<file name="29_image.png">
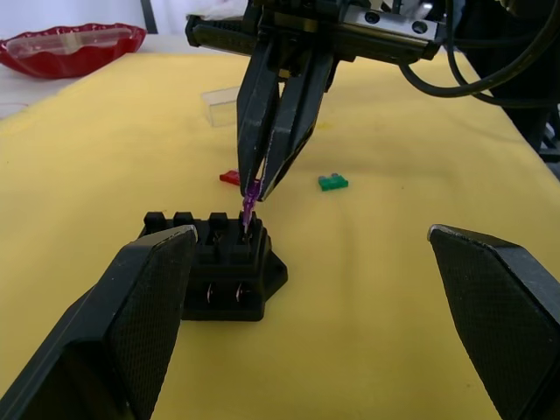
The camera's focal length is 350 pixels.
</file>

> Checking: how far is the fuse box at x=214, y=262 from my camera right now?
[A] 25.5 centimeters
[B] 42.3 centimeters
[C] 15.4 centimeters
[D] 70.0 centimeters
[C]
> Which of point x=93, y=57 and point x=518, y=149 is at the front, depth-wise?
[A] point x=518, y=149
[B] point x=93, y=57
[A]
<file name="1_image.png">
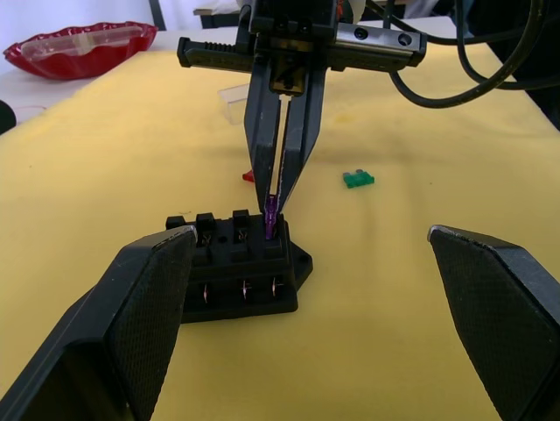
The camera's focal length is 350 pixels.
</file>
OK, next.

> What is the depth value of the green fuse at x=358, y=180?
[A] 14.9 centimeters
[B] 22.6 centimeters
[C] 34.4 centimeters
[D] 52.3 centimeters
[B]
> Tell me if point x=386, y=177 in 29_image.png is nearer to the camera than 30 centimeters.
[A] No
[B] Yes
[B]
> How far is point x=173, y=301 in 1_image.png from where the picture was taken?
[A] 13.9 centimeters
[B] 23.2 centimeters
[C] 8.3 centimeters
[C]
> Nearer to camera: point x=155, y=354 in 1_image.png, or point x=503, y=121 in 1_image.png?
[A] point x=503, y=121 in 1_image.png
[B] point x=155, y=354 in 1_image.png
[B]
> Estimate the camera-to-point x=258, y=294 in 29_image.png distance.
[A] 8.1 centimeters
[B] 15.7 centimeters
[B]
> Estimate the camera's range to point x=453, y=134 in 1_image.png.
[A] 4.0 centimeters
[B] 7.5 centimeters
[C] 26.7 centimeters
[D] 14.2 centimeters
[C]
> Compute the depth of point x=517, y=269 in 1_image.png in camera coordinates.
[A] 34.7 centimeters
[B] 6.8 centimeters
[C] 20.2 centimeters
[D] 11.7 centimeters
[B]
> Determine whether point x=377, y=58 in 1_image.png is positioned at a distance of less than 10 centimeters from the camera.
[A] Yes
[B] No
[B]
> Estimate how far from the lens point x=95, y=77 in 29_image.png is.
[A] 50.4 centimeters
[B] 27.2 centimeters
[A]
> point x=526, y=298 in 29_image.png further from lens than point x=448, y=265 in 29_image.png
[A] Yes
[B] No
[B]
